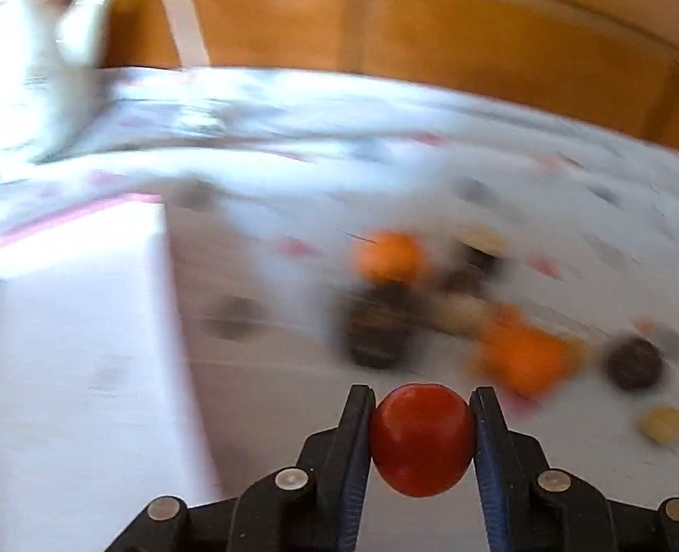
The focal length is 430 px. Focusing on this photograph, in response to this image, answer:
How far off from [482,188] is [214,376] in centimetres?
25.8

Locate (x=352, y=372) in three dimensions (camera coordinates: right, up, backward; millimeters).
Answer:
(6, -51, -221)

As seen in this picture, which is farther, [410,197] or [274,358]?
[410,197]

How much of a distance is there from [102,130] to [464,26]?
38.9 cm

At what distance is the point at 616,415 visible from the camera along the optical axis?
8.18 inches

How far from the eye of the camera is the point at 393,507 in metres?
0.172

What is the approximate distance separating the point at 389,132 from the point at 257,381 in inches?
10.59

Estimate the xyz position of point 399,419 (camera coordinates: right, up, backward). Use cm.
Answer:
(1.4, -3.5, -10.0)

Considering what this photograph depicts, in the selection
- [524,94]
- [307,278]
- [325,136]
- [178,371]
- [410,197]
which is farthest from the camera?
[524,94]

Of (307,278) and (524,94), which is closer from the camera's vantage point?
(307,278)

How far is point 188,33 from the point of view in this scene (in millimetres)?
397

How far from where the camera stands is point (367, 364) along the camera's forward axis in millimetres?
220

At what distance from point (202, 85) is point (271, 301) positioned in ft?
0.951

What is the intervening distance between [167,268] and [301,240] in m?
0.091

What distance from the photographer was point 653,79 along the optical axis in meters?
0.368

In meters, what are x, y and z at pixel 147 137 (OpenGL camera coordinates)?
(-0.190, 0.131, -0.367)

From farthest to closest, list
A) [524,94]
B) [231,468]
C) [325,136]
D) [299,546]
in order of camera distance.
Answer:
[524,94]
[325,136]
[231,468]
[299,546]

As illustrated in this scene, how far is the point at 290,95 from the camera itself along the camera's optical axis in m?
0.413

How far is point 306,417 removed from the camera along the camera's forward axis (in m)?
0.202

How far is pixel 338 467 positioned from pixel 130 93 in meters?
0.476

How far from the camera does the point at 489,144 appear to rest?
1.273 feet

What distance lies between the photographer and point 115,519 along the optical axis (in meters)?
0.154

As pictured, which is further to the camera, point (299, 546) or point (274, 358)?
point (274, 358)
